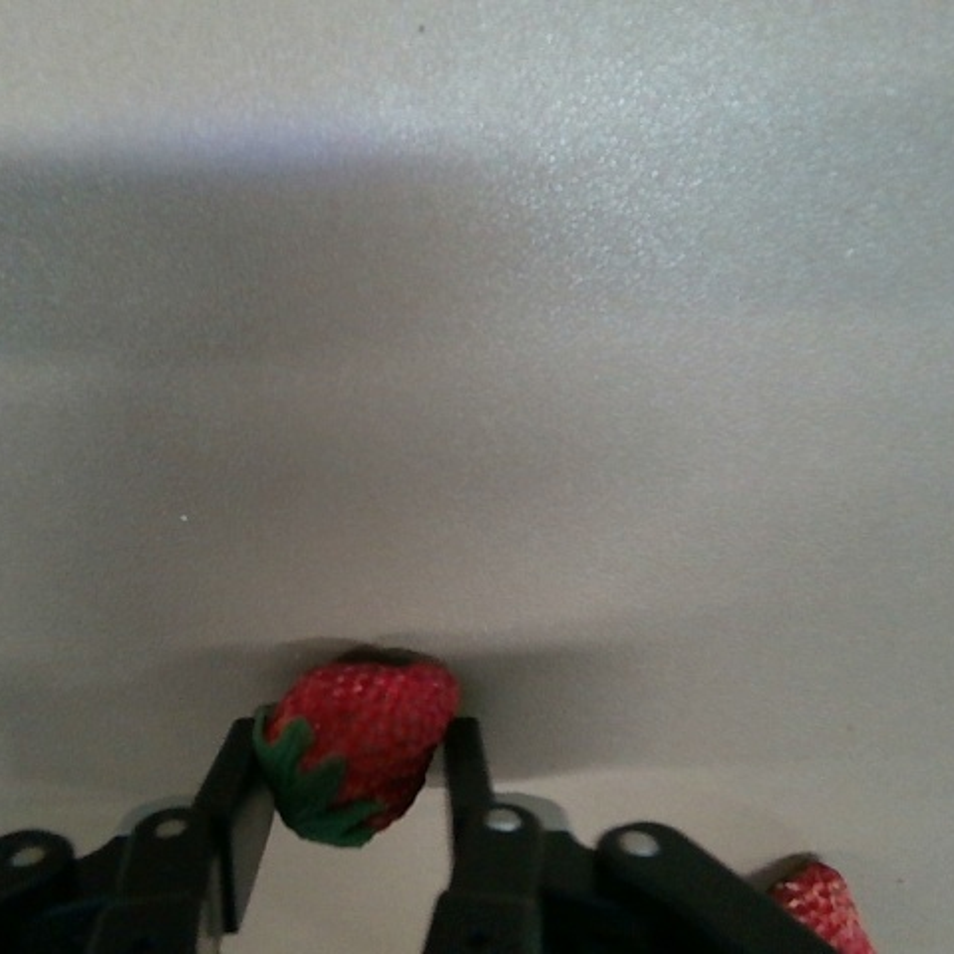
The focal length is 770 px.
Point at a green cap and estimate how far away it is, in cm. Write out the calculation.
Pixel: (313, 797)
Edges: (255, 718), (360, 845)
Span in the image = √((360 - 255)² + (845 - 718)²) = 165 px
Real span ≈ 3.0 cm
Distance from the camera = focal length × real span / span in the image = 770 × 3.0 / 165 = 14.0 cm
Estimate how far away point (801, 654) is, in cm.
15.4
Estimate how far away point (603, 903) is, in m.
0.104
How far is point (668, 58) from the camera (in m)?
0.118
